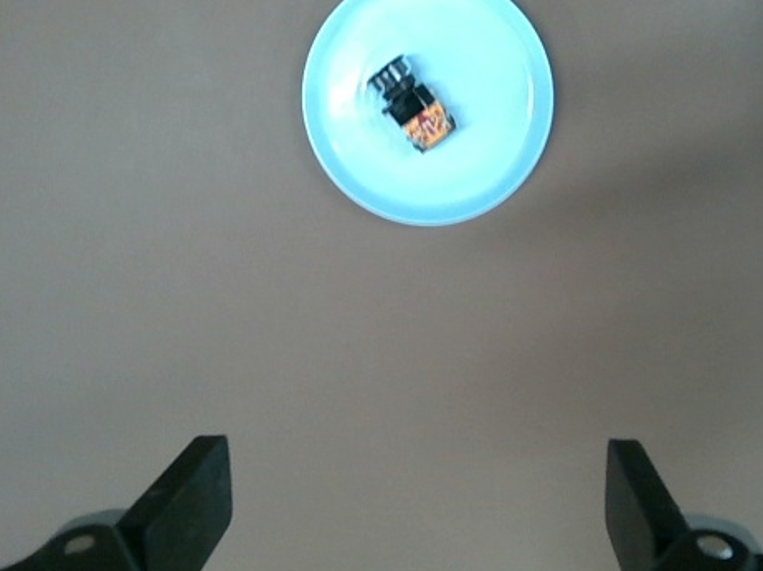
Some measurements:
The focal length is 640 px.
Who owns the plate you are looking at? I can't tell from the photo.
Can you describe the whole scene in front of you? A light blue round plate sits on a plain greyish-brown surface, with a small black and orange object lying on it. My two dark gripper fingers are visible at the bottom corners, spread apart with nothing between them.
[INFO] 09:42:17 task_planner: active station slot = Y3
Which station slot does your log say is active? The log says the active station slot is Y3.
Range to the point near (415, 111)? About 459 millimetres.
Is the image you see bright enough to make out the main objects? Yes, the lighting is good enough to make out the main objects, though the image is a little soft.
